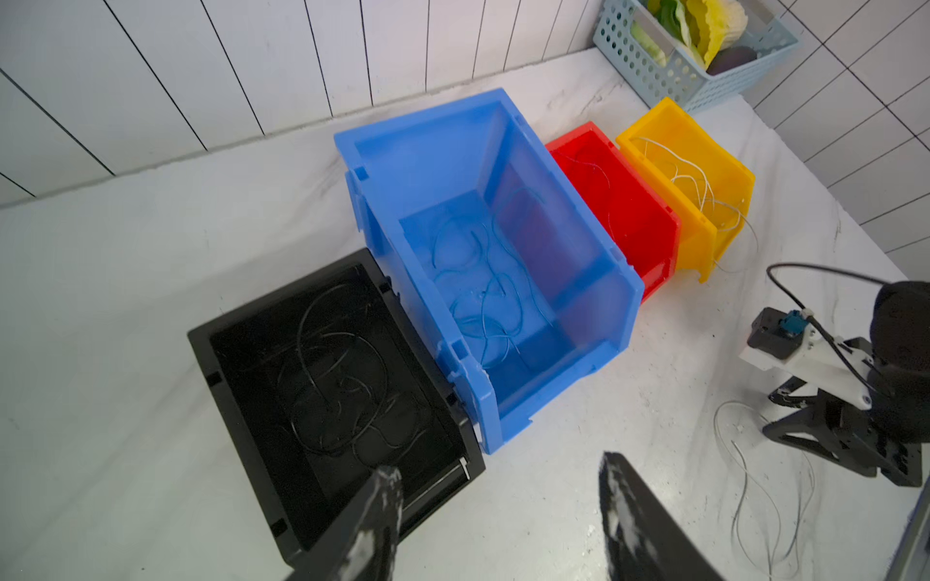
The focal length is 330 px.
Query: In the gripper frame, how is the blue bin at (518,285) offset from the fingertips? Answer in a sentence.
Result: In the gripper's own frame, the offset from the fingertips to the blue bin at (518,285) is 40 millimetres to the right, 61 millimetres down and 246 millimetres forward.
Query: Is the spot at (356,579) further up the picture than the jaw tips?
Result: No.
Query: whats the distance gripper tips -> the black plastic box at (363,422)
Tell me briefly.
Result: 204 millimetres from the fingertips.
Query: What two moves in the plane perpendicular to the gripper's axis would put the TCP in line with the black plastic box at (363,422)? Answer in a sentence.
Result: To center the black plastic box at (363,422) on the tool axis, the gripper moves 96 millimetres to the left and 122 millimetres down.
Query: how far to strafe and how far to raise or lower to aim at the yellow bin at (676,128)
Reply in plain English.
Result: 235 millimetres to the right and 75 millimetres up, then it's aligned.
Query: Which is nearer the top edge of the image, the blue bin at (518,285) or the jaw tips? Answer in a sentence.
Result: The blue bin at (518,285) is nearer the top of the image than the jaw tips.
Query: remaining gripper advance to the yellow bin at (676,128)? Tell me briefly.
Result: About 373 millimetres, forward only.
